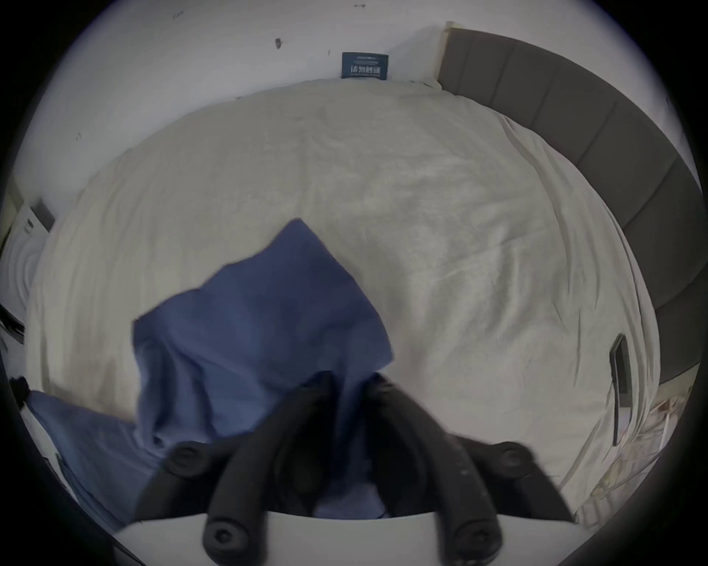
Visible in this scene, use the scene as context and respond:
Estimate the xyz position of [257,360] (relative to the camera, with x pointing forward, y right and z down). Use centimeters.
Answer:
(11.3, -5.9, 4.6)

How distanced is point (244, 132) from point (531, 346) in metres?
0.44

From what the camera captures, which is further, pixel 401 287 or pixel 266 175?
pixel 266 175

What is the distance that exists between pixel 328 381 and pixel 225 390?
7.0 centimetres

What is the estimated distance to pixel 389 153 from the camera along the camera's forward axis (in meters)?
0.21

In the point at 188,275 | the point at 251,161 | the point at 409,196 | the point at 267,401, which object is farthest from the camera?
the point at 251,161

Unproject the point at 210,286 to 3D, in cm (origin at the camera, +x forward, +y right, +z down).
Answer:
(12.6, -10.2, 0.2)

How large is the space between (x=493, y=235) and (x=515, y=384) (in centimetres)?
12.8

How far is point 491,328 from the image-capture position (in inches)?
4.99

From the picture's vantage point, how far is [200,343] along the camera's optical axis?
111mm

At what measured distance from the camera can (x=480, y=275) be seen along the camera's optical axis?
5.61 inches

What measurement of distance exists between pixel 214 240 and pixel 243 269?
5.0 cm

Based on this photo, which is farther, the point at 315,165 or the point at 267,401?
the point at 315,165

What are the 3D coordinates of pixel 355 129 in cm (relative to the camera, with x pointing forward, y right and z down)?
(23.3, 0.2, -20.7)

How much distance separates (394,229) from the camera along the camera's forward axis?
0.512 ft

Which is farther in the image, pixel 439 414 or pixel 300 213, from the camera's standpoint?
pixel 300 213

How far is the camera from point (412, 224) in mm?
159

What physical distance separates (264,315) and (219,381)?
2.15 inches

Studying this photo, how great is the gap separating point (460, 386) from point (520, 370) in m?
0.06

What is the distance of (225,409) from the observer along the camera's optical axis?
0.10 metres

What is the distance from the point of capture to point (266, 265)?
0.13m

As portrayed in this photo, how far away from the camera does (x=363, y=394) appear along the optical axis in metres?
0.09

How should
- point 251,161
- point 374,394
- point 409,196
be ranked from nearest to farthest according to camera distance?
point 374,394
point 409,196
point 251,161
